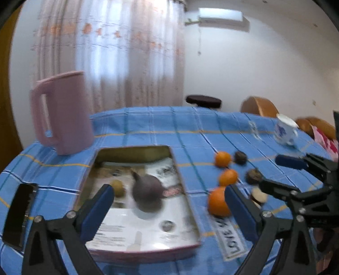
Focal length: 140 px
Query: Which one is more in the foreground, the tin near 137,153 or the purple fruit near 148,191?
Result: Out of the tin near 137,153 and the purple fruit near 148,191, closest to the camera is the purple fruit.
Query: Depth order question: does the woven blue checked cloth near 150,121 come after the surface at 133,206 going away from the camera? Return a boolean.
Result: true
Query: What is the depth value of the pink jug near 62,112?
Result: The distance between the lens and the pink jug near 62,112 is 257 millimetres.
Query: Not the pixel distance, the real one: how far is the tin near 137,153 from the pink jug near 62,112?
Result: The direct distance between the tin near 137,153 and the pink jug near 62,112 works out to 218 millimetres.
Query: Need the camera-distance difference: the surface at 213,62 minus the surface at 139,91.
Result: The depth of the surface at 213,62 exceeds that of the surface at 139,91 by 802 millimetres.
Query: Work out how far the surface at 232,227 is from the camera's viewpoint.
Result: The surface at 232,227 sits 152 millimetres from the camera.
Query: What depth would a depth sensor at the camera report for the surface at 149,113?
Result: The camera sees the surface at 149,113 at a depth of 446 millimetres.
